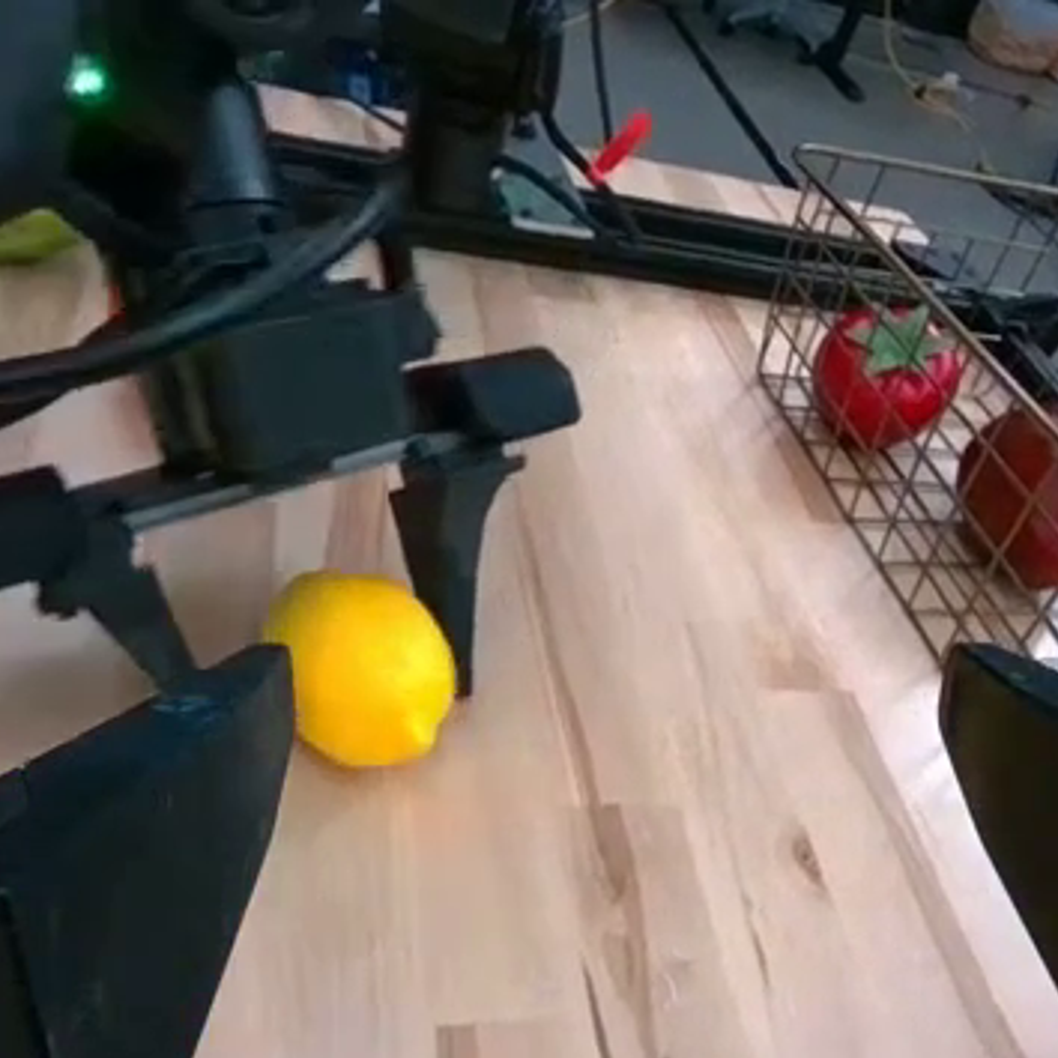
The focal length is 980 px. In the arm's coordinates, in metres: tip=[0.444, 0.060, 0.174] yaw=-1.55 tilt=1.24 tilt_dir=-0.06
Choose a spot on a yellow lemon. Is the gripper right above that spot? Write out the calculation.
Yellow lemon: pixel (372, 667)
Spot straight below the gripper: below the picture
Offset right in the picture ≈ -0.033 m
Offset up in the picture ≈ 0.117 m
Picture right, in the arm's axes = (cos(yaw), sin(yaw)) = (cos(-1.55), sin(-1.55)) = (0.021, -1.000)
Picture up, in the arm's axes = (-sin(yaw), cos(yaw)) = (1.000, 0.021)
Move = offset right * picture right + offset up * picture up = -0.033 * (0.021, -1.000) + 0.117 * (1.000, 0.021) = (0.116, 0.035) m
New position = tip + move = (0.444, 0.060) + (0.116, 0.035) = (0.560, 0.095) m
Distance to move = sqrt(0.116^2 + 0.035^2) = 0.121 m
Lined up (within 0.02 m)? 0.121 >= 0.02, so no
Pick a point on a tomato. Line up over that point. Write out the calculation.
Tomato: pixel (892, 360)
Spot straight below the gripper: below the picture
Offset right in the picture ≈ 0.180 m
Offset up in the picture ≈ 0.340 m
Picture right, in the arm's axes = (cos(yaw), sin(yaw)) = (cos(-1.55), sin(-1.55)) = (0.021, -1.000)
Picture up, in the arm's axes = (-sin(yaw), cos(yaw)) = (1.000, 0.021)
Move = offset right * picture right + offset up * picture up = 0.180 * (0.021, -1.000) + 0.340 * (1.000, 0.021) = (0.344, -0.173) m
New position = tip + move = (0.444, 0.060) + (0.344, -0.173) = (0.788, -0.113) m
Distance to move = sqrt(0.344^2 + (-0.173)^2) = 0.385 m
Already lined up (within 0.02 m)? 0.385 >= 0.02, so no
